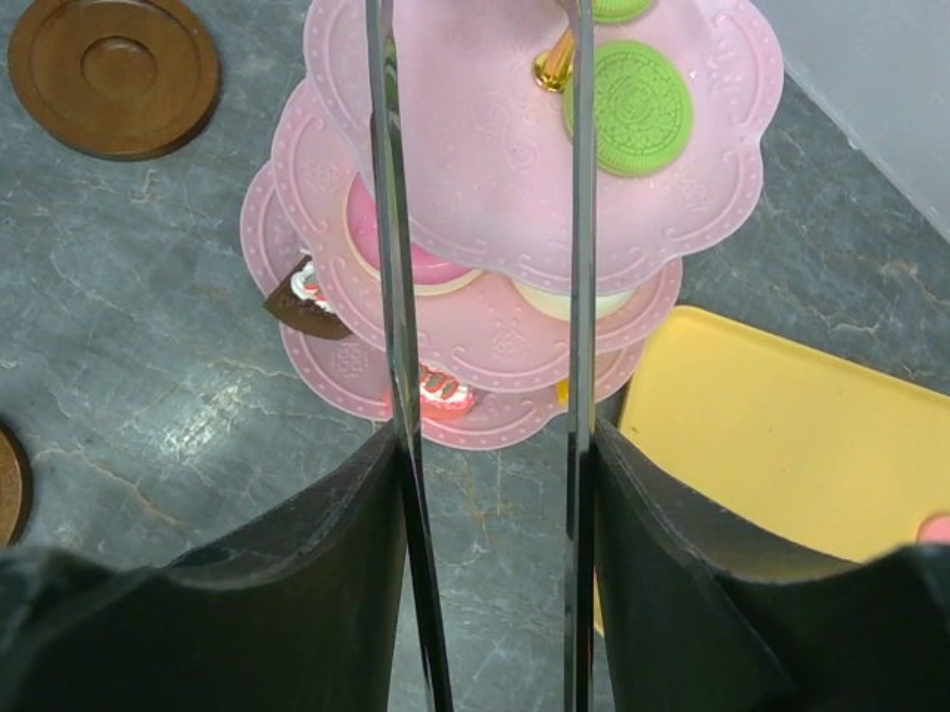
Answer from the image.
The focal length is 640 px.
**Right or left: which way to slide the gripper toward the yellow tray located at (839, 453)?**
Right

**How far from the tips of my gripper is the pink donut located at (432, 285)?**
Approx. 14.5 centimeters

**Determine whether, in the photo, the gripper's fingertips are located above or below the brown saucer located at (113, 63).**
Below

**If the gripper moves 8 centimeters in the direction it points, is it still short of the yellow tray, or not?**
Yes

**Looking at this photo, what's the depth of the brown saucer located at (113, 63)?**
Approx. 37.3 centimeters

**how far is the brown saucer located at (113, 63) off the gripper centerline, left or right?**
Left 22.7 centimeters

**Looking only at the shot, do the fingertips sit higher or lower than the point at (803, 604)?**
Higher

